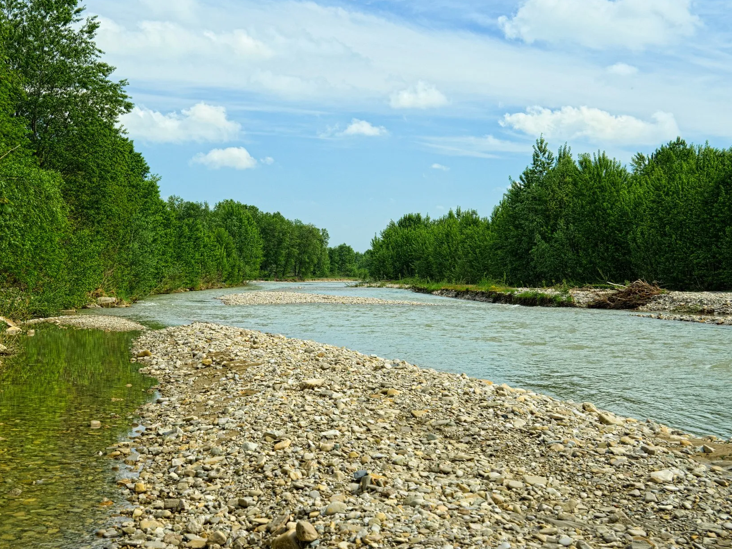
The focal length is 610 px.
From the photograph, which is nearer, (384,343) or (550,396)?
(550,396)

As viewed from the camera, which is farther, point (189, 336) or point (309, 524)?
point (189, 336)

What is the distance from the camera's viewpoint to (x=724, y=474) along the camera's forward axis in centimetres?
891

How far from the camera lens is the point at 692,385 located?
15961 mm

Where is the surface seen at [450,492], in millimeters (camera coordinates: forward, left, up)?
(7689, -1046, -2727)

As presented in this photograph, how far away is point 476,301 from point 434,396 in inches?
1734

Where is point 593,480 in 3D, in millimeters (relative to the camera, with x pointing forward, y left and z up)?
(8473, -3080, -2804)

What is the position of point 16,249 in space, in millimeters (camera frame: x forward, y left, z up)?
(18822, 11171, 796)

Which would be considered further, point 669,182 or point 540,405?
point 669,182

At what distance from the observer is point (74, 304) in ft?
124

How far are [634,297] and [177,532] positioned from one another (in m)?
40.5

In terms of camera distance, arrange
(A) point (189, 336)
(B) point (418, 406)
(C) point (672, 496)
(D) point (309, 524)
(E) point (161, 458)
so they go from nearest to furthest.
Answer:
(D) point (309, 524)
(C) point (672, 496)
(E) point (161, 458)
(B) point (418, 406)
(A) point (189, 336)

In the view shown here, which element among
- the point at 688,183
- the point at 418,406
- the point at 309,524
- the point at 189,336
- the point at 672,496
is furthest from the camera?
the point at 688,183

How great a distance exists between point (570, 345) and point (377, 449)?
15934 millimetres

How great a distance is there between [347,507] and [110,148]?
37.7 meters

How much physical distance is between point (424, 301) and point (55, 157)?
107ft

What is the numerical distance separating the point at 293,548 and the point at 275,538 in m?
0.30

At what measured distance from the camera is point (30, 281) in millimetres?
23082

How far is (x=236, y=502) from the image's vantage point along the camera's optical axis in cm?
769

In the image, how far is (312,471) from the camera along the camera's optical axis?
27.7 feet

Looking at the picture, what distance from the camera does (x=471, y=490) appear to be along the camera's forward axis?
7886 millimetres

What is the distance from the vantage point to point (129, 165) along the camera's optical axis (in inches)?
2189

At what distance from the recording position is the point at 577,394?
1466 cm
